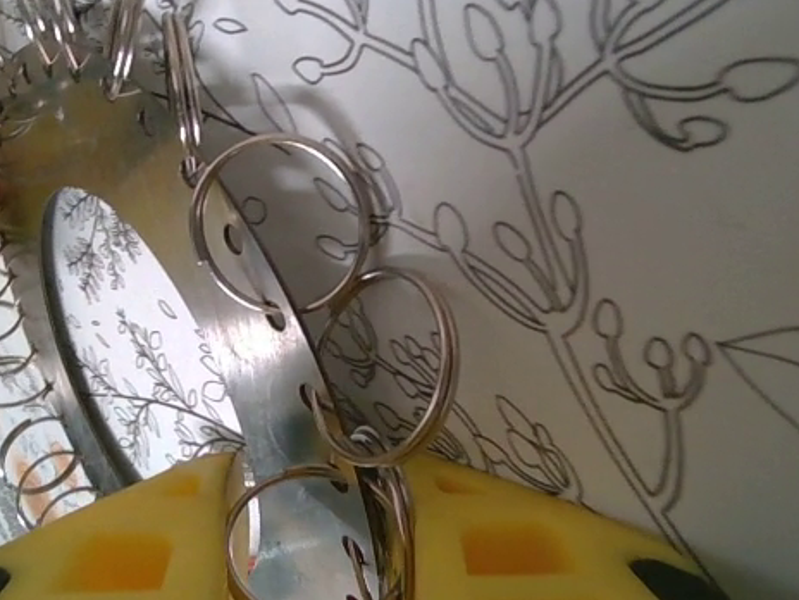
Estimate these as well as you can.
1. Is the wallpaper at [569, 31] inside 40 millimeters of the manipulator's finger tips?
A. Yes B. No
B
